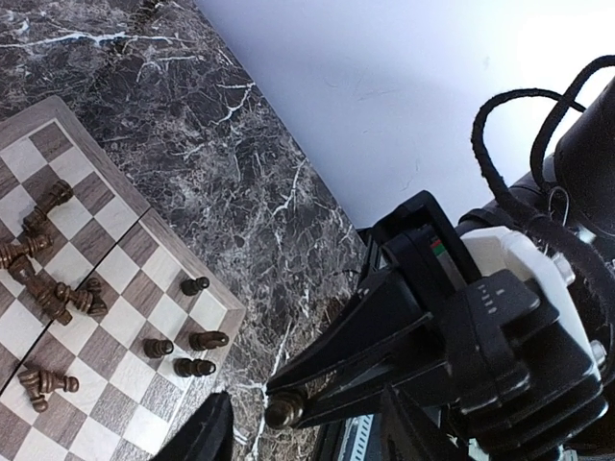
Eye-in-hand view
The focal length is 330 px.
Given 22 centimeters, is the surface at (201,221) nearer the camera than that?
Answer:
no
Which one is deeper in the image, the surface at (67,102) or the surface at (313,221)?
Answer:
The farther one is the surface at (313,221).
Which is further into the scene, the surface at (242,388) or the surface at (228,205)?
Answer:
Probably the surface at (228,205).
